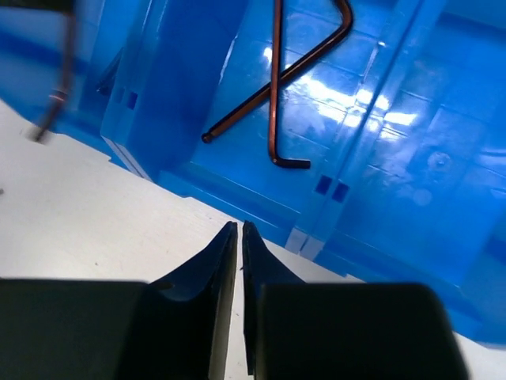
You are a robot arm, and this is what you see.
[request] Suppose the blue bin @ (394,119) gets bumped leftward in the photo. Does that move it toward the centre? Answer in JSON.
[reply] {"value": "yes"}
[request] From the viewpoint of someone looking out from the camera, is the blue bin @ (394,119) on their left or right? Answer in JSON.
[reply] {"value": "right"}
